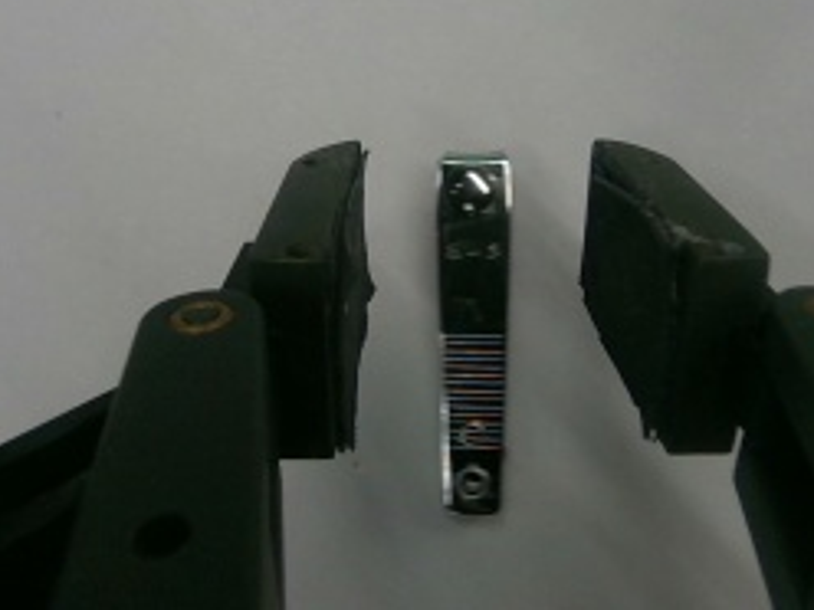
Question: the nail clipper at (474, 329), width
Answer: 0.011 meters

Question: What depth would a depth sensor at the camera report for the nail clipper at (474, 329)?
A) 0.072 meters B) 0.115 meters
Answer: B

Question: Give the true size of the nail clipper at (474, 329) along its longest axis.
A) 0.057 meters B) 0.093 meters C) 0.035 meters D) 0.150 meters
Answer: A

